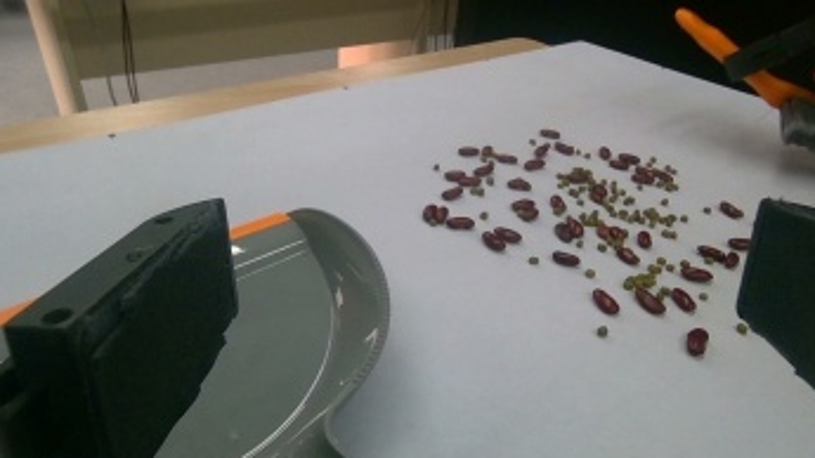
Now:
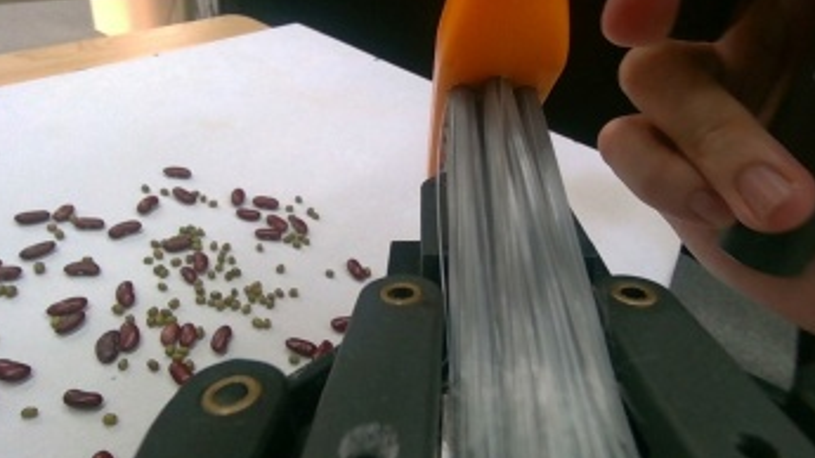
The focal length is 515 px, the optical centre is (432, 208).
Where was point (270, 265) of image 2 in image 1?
[655, 199]
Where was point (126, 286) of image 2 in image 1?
[556, 198]
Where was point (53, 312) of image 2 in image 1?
[515, 207]
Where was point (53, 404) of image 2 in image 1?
[544, 259]
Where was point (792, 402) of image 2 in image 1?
on the gripper
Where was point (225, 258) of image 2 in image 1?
[617, 190]
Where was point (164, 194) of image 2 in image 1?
[547, 146]
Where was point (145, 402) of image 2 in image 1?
[608, 268]
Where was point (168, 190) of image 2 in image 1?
[551, 144]
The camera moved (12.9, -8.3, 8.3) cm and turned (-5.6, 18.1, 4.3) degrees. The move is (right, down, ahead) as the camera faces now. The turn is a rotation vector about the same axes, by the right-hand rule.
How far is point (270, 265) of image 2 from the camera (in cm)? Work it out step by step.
In image 1: (655, 199)
Lens distortion: small
With the camera's turn undone = (655, 199) rotated by (5.6, -18.1, -4.3) degrees = (478, 141)
Shift in x = 478 - 270 = 208 px
Pixels from centre = 478 - 432 = 46 px
Depth = (focal length * move right - pixels from centre * move ahead) / shift = (515 * 12.9 - 46 * 8.3) / 208 = (6643.5 - 381.8) / 208 = 6261.7 / 208 = 30.1 cm
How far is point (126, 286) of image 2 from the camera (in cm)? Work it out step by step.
In image 1: (556, 198)
Lens distortion: small
With the camera's turn undone = (556, 198) rotated by (5.6, -18.1, -4.3) degrees = (388, 145)
Shift in x = 388 - 126 = 262 px
Pixels from centre = 388 - 432 = -44 px
Depth = (focal length * move right - pixels from centre * move ahead) / shift = (515 * 12.9 - (-44) * 8.3) / 262 = (6643.5 - (-365.2)) / 262 = 7008.7 / 262 = 26.8 cm
